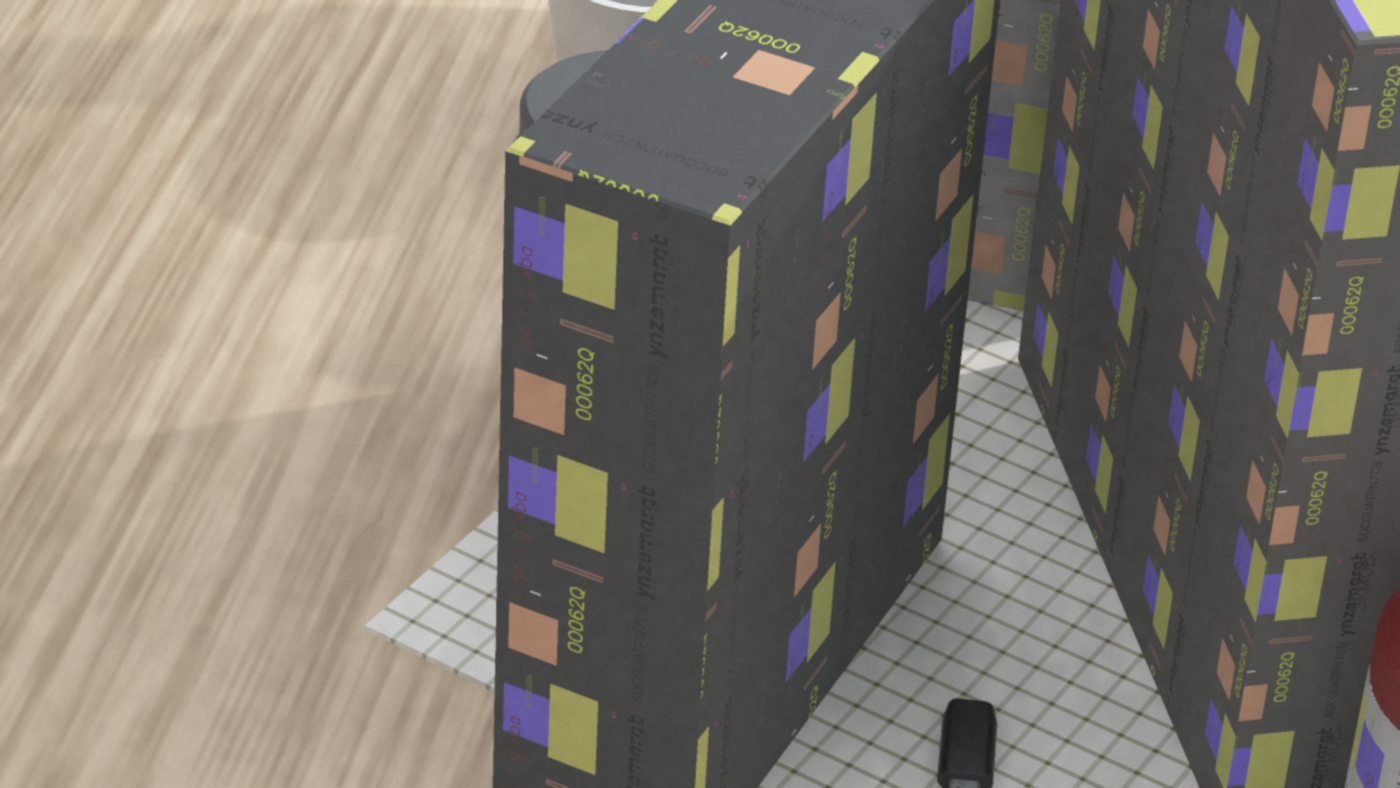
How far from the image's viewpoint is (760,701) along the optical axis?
104.9 centimetres

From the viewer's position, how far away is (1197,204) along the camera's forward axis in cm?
103.9

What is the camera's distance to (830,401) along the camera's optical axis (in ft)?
3.353

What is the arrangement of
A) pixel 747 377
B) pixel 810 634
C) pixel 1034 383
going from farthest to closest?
pixel 1034 383 → pixel 810 634 → pixel 747 377

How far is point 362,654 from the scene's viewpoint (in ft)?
3.643

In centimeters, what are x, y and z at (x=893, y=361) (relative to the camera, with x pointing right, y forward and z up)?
(5.2, 106.0, 0.9)

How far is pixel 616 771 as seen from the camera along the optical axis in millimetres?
1032

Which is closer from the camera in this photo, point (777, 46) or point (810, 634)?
point (777, 46)

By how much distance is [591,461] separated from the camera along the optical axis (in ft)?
3.200

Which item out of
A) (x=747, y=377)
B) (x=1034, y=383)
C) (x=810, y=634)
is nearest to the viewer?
(x=747, y=377)

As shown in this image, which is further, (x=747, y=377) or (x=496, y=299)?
(x=496, y=299)

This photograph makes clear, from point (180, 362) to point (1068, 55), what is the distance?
288 mm

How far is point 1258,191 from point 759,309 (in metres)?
0.135

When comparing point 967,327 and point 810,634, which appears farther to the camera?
point 967,327

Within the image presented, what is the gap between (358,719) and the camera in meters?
1.089

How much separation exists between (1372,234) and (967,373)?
0.947 ft

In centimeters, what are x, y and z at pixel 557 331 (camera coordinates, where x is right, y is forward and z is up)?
(-3.4, 95.7, 1.5)

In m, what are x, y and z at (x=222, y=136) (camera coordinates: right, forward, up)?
(-0.158, 1.311, 0.085)

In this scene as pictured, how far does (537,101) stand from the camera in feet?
3.698

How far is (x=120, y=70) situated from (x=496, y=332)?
7.60 inches

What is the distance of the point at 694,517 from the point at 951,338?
158 mm

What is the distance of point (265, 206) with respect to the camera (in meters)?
1.281

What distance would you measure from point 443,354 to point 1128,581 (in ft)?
0.758
